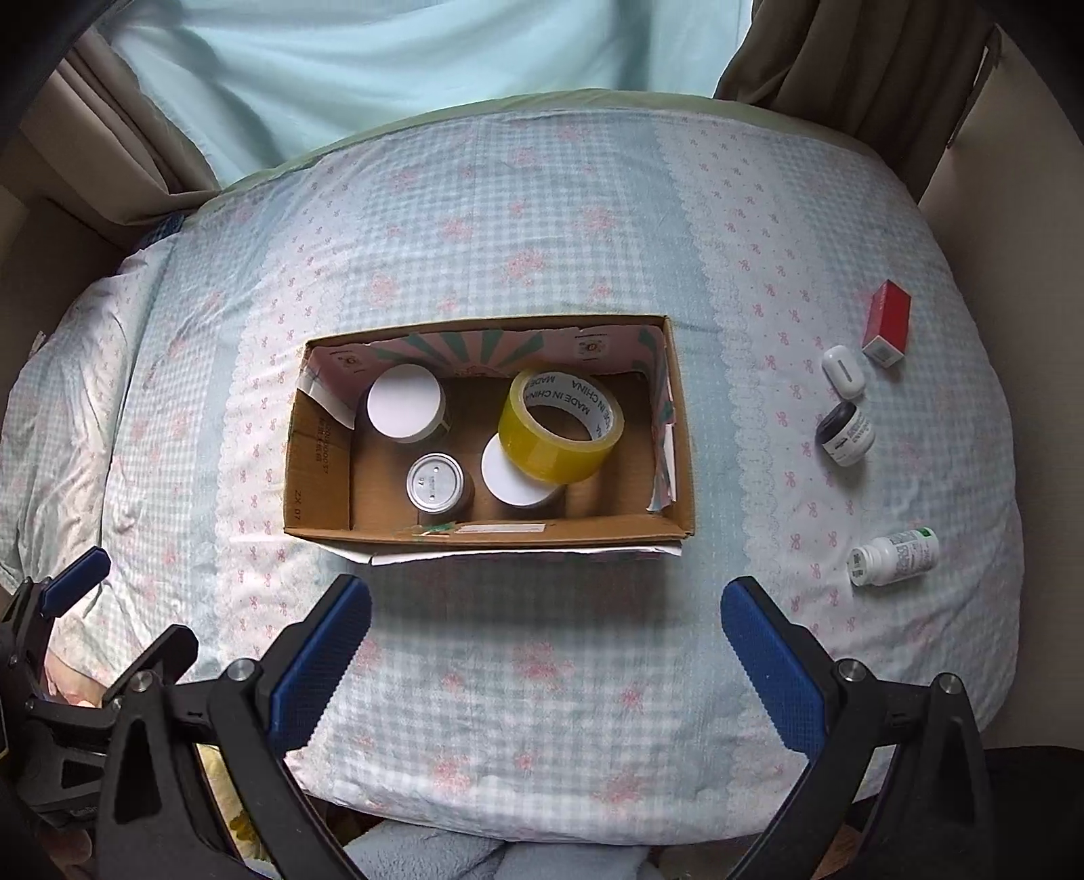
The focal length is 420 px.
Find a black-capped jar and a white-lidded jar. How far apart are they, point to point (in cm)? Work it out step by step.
Black-capped jar: at (844, 433), depth ≈ 31.6 cm
White-lidded jar: at (404, 404), depth ≈ 34.9 cm
Difference in the image plane ≈ 40.6 cm
Depth difference = 34.9 - 31.6 = 3.3 cm
Total distance = √(difference in the image plane² + depth difference²) = √(40.6² + 3.3²) = 40.7 cm
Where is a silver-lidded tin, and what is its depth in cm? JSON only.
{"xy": [437, 482], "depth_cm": 35.0}
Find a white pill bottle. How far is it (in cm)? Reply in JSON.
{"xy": [893, 556], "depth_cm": 28.6}
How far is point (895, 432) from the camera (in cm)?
34.5
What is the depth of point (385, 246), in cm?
45.8
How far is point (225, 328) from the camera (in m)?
0.467
